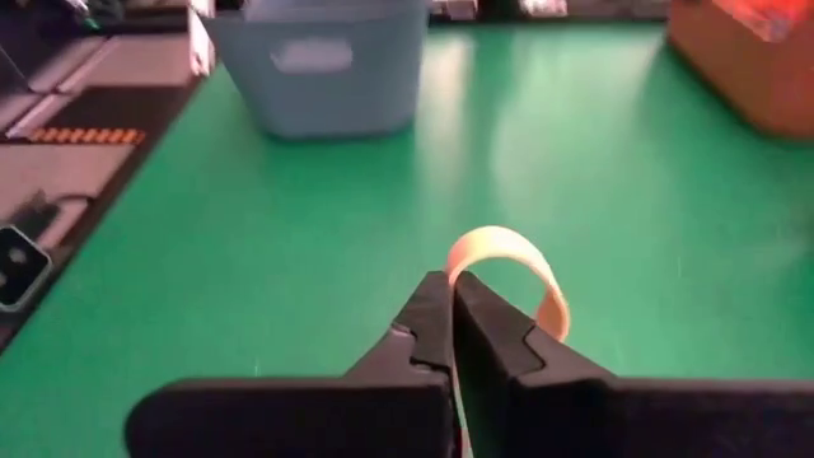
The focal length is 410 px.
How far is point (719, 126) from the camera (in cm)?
38.5
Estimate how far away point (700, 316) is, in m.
0.256
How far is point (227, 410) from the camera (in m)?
0.034
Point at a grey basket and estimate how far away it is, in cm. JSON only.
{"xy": [323, 62], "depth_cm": 31.8}
